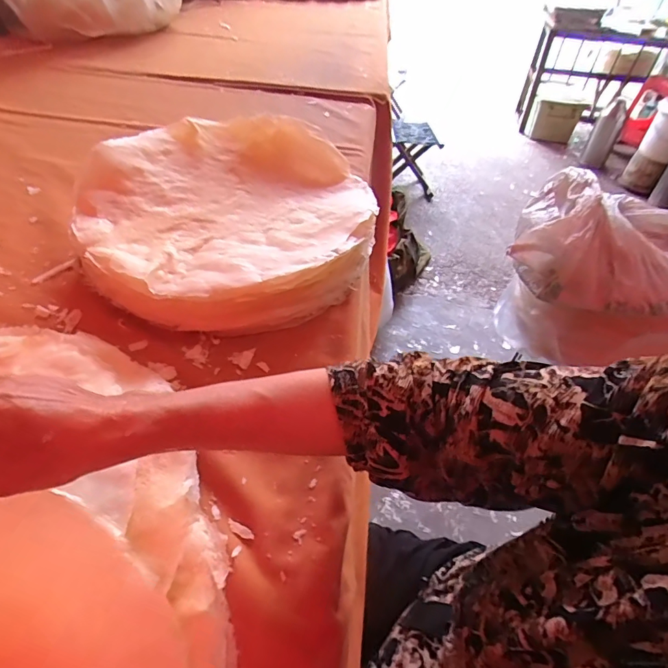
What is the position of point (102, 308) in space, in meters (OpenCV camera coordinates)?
(-0.262, -0.028, 0.507)

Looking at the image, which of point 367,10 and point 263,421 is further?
point 367,10

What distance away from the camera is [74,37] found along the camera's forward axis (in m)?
1.144

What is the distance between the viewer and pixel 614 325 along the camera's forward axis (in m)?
0.892

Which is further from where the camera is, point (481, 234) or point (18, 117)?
point (481, 234)

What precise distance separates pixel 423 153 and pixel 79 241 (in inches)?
93.95

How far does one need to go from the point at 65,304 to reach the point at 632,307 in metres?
0.943

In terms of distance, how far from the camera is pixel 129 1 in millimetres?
1166

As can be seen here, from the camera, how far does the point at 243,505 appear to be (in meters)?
0.367

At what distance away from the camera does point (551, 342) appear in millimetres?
985

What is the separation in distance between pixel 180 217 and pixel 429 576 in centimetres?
53.9

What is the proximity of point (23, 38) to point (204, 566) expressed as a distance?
145.0cm

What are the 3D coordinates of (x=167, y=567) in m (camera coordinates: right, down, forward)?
(-0.116, 0.162, 0.312)

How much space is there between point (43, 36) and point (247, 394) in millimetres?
1367

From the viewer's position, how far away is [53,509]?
294 millimetres

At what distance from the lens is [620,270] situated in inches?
34.11

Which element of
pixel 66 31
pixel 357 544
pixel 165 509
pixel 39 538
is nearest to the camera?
pixel 39 538

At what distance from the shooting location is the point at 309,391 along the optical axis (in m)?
0.312

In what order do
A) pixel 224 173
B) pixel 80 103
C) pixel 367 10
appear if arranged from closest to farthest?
pixel 224 173
pixel 80 103
pixel 367 10

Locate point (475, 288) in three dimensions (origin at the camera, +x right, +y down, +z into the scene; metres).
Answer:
(0.619, -0.199, 1.960)

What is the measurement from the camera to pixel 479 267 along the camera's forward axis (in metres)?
2.080

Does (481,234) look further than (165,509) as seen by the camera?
Yes

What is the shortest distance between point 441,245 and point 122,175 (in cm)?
182.6
